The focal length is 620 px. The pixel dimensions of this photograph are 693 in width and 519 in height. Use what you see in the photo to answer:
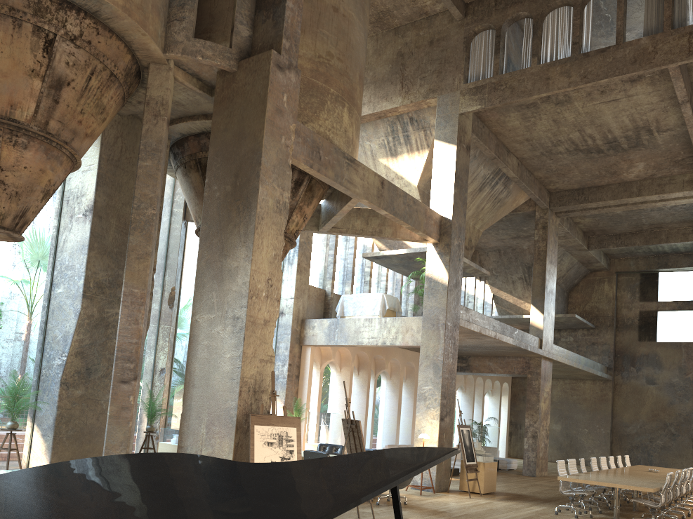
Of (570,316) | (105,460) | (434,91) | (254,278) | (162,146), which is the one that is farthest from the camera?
(570,316)

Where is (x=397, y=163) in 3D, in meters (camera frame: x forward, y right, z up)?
(17.23, 1.39, 2.56)

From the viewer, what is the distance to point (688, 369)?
25.5 m

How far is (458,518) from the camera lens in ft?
32.5

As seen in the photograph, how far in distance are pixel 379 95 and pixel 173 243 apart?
6640 millimetres

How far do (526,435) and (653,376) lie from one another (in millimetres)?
10120

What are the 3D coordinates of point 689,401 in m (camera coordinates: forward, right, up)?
(25.16, 14.29, -5.88)

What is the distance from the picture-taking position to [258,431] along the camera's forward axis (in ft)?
24.6

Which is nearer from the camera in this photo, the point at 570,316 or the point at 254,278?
the point at 254,278

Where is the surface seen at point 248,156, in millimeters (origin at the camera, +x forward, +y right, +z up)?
(8672, -1329, 1390)

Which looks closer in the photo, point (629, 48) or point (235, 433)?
point (235, 433)

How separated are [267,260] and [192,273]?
161ft

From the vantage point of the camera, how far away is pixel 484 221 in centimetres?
2033

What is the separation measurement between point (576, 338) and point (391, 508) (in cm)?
2026

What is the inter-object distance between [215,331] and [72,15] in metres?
4.25

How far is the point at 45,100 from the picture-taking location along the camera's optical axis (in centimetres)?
813

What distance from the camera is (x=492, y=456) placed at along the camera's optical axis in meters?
43.5

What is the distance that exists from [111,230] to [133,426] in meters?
3.78

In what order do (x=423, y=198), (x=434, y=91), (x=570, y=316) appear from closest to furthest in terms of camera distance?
(x=434, y=91), (x=423, y=198), (x=570, y=316)

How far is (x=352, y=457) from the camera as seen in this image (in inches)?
61.5

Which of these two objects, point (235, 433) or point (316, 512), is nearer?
point (316, 512)

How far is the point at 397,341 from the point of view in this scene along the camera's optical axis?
49.3 ft

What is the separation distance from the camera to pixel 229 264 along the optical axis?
8413 millimetres
